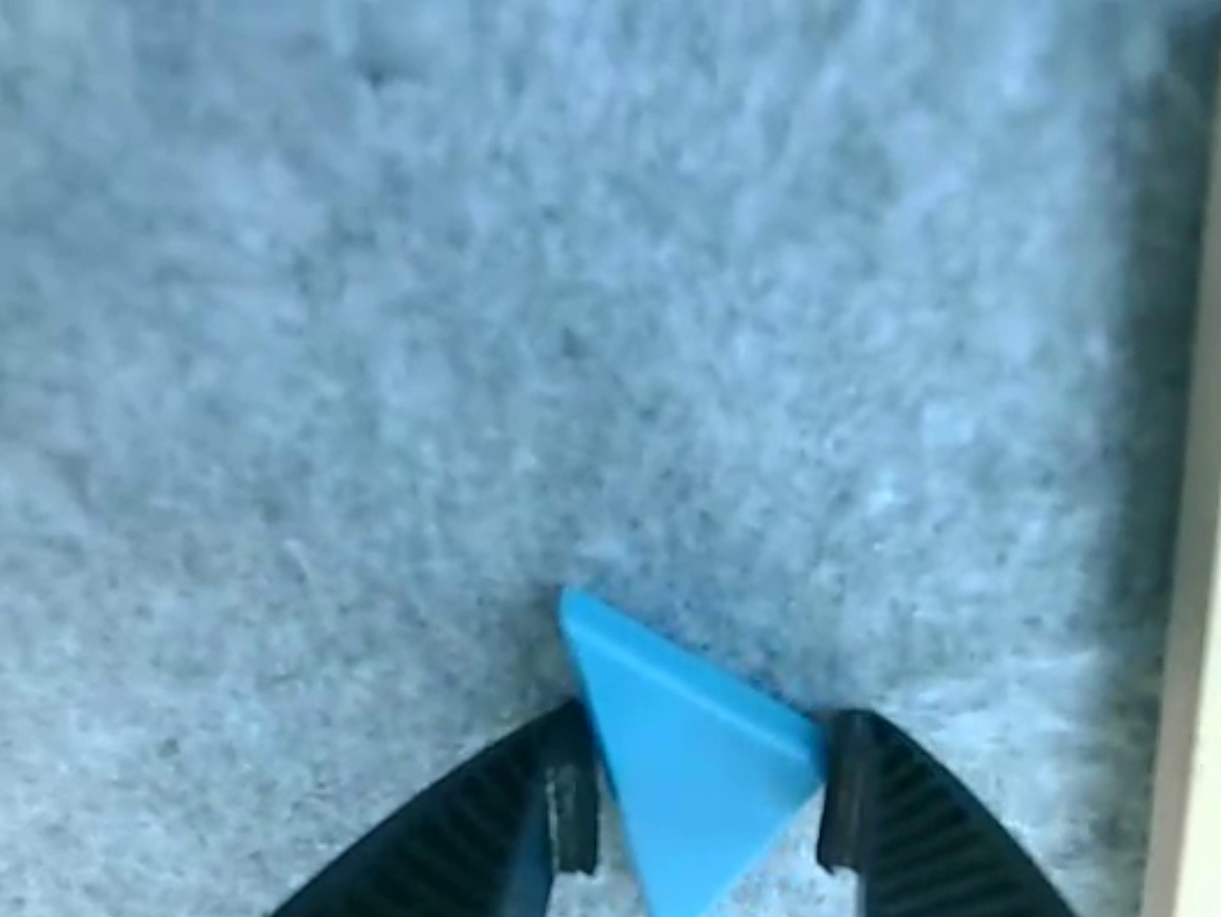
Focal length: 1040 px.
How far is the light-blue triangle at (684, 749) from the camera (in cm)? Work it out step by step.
Actual span ≈ 2.2 cm
Endpoints: (609, 773), (801, 713)
Apparent span = sqrt((801 - 609)^2 + (773 - 713)^2) = 201 px
Distance from the camera = focal length * actual span / apparent span = 1040 * 2.2 / 201 = 11.4 cm
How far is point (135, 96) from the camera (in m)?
0.092
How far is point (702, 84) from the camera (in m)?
0.090
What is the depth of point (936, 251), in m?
0.095
